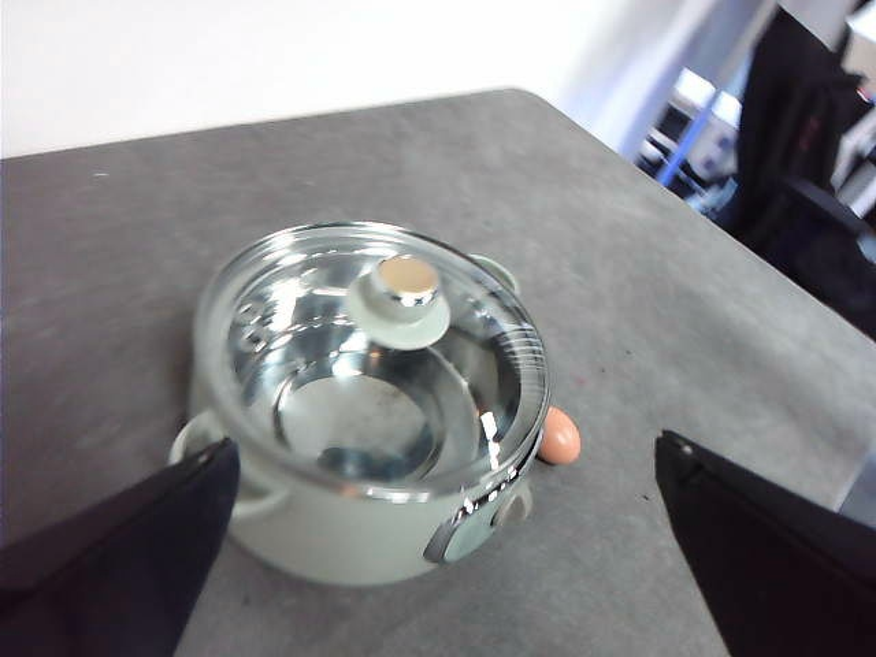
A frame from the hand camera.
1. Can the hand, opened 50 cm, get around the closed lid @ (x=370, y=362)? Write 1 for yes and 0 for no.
1
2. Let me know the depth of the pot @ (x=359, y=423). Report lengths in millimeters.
504 mm.
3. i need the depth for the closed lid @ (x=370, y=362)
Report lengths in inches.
20.9 in.
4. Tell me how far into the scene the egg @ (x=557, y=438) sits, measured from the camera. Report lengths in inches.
21.6 in.
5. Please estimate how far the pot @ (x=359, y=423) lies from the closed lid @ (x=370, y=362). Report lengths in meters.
0.055 m.
